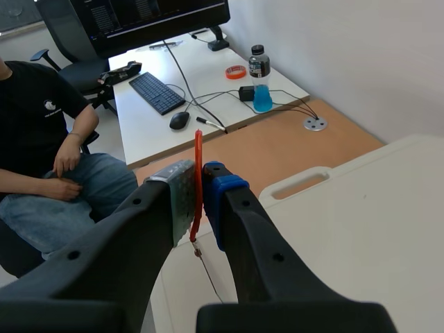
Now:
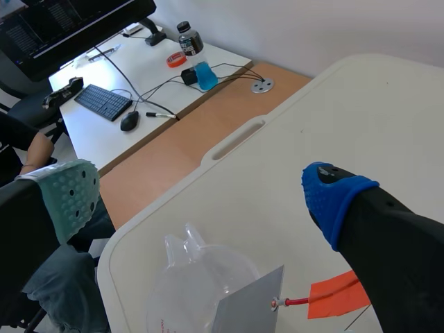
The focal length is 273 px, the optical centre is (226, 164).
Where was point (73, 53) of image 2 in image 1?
[143, 41]
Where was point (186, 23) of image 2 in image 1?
[262, 47]
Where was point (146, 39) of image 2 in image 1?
[209, 44]
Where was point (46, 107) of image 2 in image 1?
[102, 82]
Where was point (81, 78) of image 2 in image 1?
[140, 64]
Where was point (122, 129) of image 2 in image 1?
[171, 126]
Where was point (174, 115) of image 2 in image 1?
[223, 127]
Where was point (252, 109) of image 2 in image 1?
[301, 144]
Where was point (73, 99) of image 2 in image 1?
[128, 82]
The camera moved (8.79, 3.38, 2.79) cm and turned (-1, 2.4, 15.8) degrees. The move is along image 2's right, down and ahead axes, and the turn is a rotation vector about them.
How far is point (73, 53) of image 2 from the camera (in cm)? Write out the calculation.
Same point in image 1: (143, 41)
Lens distortion: small
Corrected for the turn = (143, 41) rotated by (1, -2.4, -15.8) degrees = (98, 63)
Disparity in x = 98 - 73 = 25 px
Pixels from centre = 98 - 226 = -128 px
Depth = (focal length * move right - pixels from centre * move ahead) / disparity = (273 * 8.79 - (-128) * 2.79) / 25 = (2399.67 - (-357.12)) / 25 = 2756.79 / 25 = 110.3 cm
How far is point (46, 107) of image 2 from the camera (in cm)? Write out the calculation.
Same point in image 1: (102, 82)
Lens distortion: small
Corrected for the turn = (102, 82) rotated by (1, -2.4, -15.8) degrees = (69, 115)
Disparity in x = 69 - 46 = 23 px
Pixels from centre = 69 - 226 = -157 px
Depth = (focal length * move right - pixels from centre * move ahead) / disparity = (273 * 8.79 - (-157) * 2.79) / 23 = (2399.67 - (-438.03)) / 23 = 2837.7 / 23 = 123.4 cm
